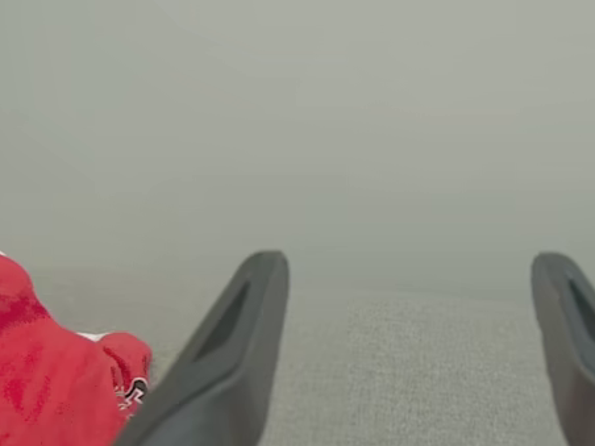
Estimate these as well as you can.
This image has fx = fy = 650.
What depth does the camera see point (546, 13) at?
I'd say 61.2 cm.

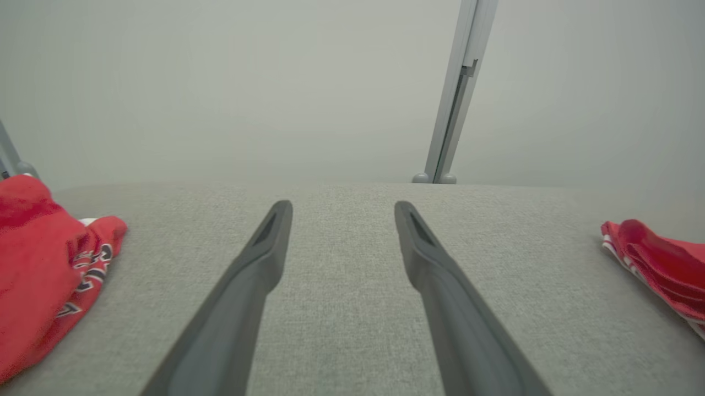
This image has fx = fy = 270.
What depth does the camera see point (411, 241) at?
I'd say 8.4 cm.

